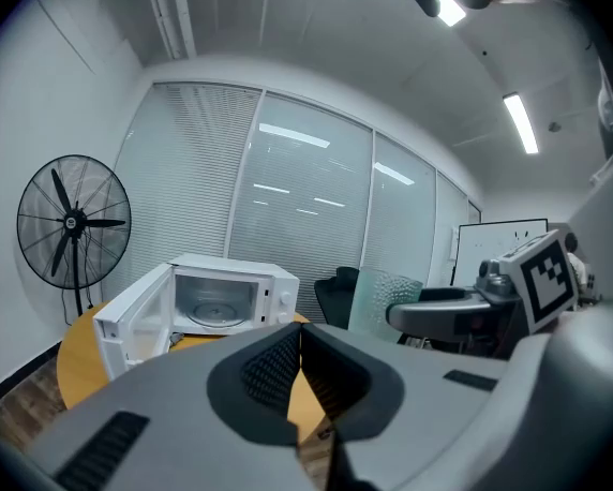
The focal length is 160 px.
From the spot at 233,253, how far is the spot at 392,304? [millimetres] A rough figure will do. Digits only.
Answer: 1089
Which is closer: the spot at 435,258, the spot at 233,253?
Answer: spot at 233,253
More than 2000 mm between the camera and the spot at 264,257? Reply YES or NO.
Answer: NO
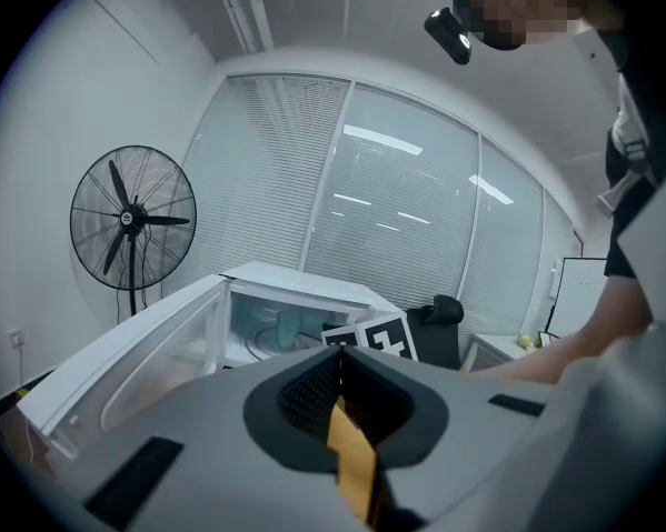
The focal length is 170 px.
From the spot at 365,298, how far is the spot at 487,292? [millimetres] A rough figure will do. Digits only.
Answer: 1294
Which is closer: the spot at 365,298, the spot at 487,292?
Answer: spot at 365,298
More than 1000 mm between the camera and the spot at 288,324? Reply YES or NO.
Answer: NO
